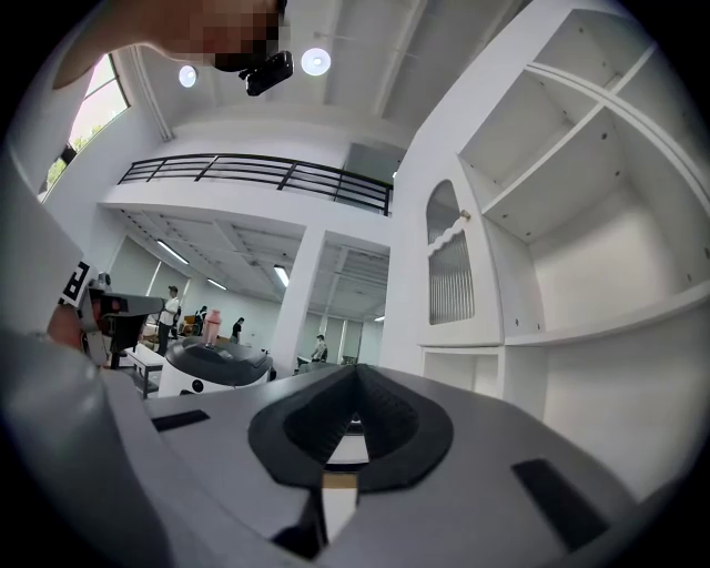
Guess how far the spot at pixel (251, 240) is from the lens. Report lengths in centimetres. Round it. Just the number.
262
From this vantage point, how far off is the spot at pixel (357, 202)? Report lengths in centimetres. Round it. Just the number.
230
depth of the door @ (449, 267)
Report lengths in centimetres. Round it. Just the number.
45
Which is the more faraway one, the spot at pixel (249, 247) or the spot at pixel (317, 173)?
spot at pixel (249, 247)
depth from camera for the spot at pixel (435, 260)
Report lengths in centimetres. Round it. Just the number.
53
